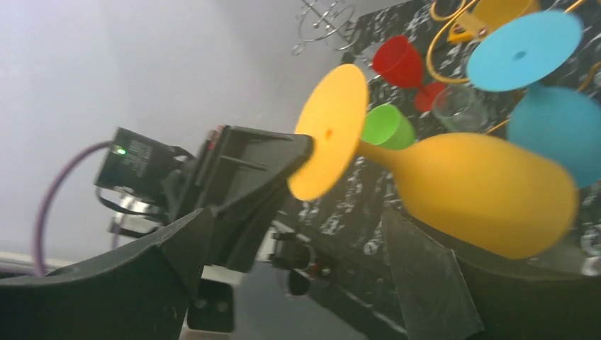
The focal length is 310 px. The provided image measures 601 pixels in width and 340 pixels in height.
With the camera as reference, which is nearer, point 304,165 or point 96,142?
point 304,165

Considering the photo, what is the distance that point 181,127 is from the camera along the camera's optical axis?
0.854 metres

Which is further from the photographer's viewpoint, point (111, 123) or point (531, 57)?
point (111, 123)

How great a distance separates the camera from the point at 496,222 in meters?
0.179

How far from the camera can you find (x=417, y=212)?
19.0 cm

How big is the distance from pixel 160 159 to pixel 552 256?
1.760ft

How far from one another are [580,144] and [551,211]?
14.2 centimetres

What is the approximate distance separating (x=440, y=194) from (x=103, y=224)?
0.853m

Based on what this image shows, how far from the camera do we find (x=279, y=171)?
18.2cm

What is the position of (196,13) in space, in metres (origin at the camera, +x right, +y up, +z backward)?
(-0.282, 0.431, -0.824)

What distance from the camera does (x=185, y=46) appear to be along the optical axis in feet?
2.695

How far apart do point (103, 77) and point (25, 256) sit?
0.449m

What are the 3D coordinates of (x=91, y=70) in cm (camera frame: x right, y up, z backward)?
(-49.2, 24.1, -71.2)

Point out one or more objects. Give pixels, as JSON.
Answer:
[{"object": "green cup", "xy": [386, 127]}, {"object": "blue wine glass", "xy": [552, 134]}]

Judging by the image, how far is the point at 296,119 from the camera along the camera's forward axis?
3.536ft

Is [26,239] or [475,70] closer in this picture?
[475,70]

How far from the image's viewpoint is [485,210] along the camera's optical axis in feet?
0.577

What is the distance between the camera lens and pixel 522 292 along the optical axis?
60mm
